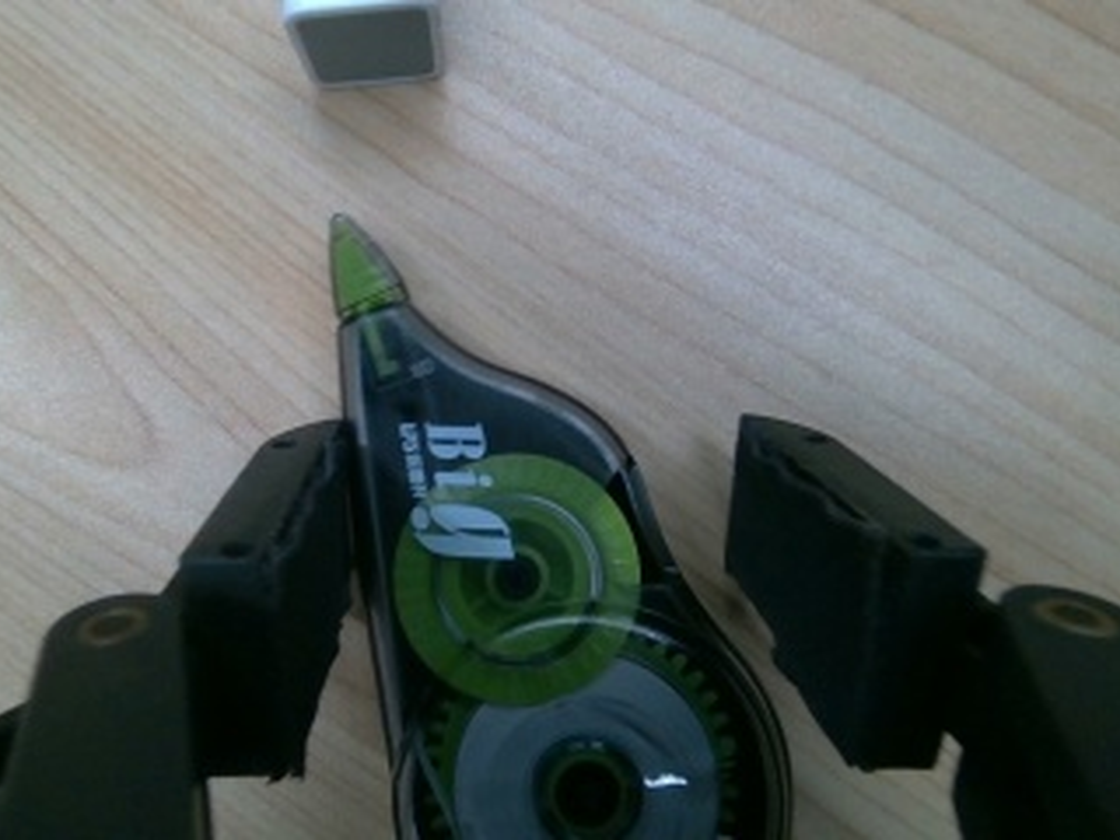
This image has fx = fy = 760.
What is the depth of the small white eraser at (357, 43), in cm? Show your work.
Real size ≈ 1.9 cm
Opposite edges: (295, 43), (439, 43)
Apparent size = 439 − 295 = 144 px
Depth = focal length × real size / apparent size = 760 × 1.9 / 144 = 10.0 cm
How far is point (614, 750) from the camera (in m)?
0.080
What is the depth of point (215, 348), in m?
0.111
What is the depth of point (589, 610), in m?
0.082
